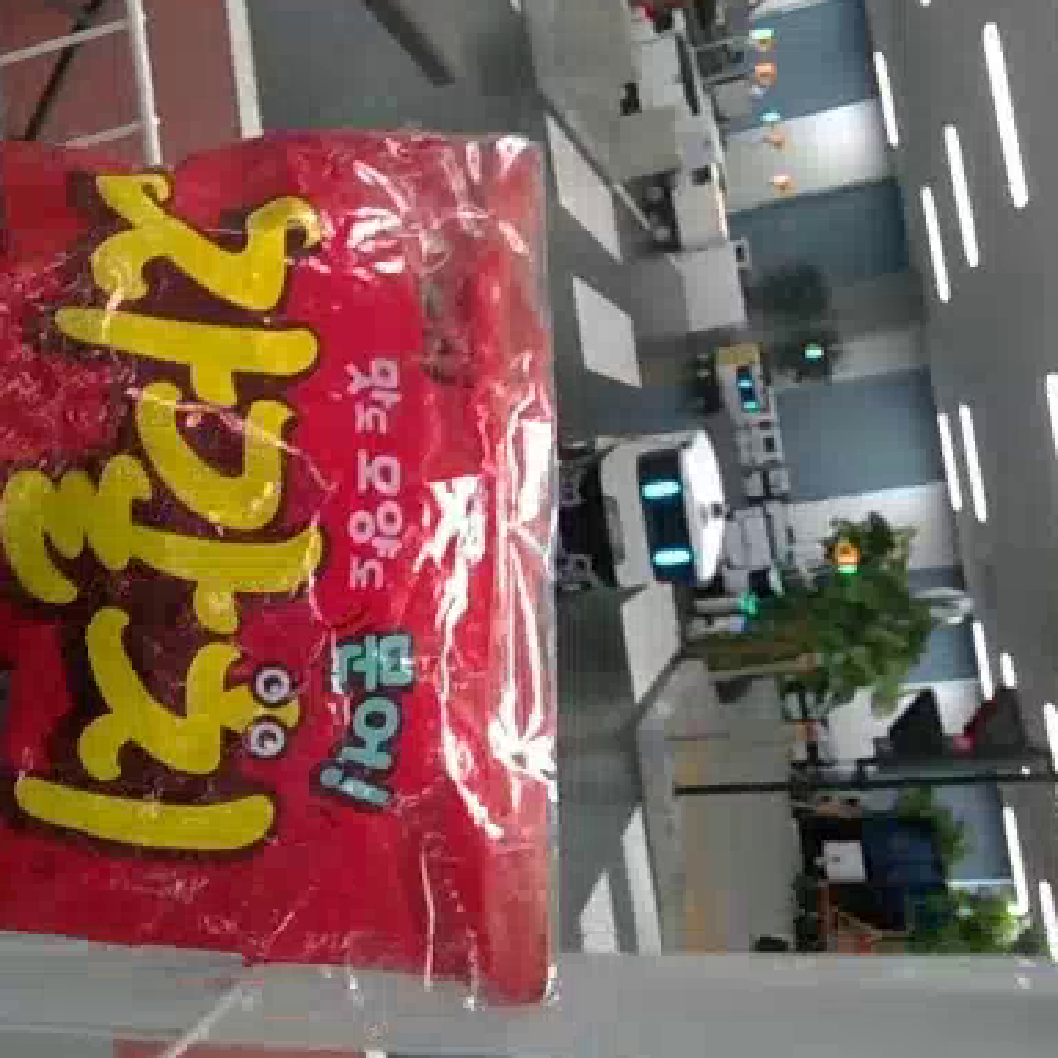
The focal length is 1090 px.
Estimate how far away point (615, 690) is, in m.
5.231
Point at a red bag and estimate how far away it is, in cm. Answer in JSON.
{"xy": [227, 433], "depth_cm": 17.6}
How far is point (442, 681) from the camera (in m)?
0.181
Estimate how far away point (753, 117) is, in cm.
770.1
